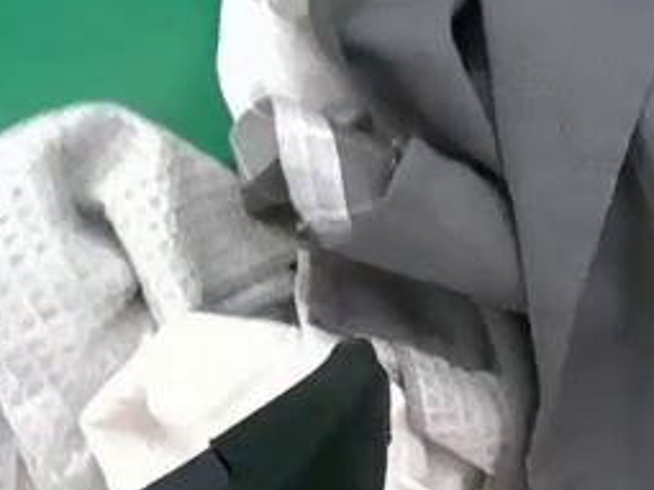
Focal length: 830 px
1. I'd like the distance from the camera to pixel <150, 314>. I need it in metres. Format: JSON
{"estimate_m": 0.307}
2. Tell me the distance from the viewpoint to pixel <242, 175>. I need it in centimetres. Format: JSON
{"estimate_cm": 35.4}
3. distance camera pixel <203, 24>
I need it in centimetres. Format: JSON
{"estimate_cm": 39.5}
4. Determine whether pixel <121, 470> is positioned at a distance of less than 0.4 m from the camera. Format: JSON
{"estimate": true}
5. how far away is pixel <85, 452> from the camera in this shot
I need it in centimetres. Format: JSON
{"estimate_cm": 29.3}
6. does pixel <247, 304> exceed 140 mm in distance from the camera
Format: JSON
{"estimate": true}
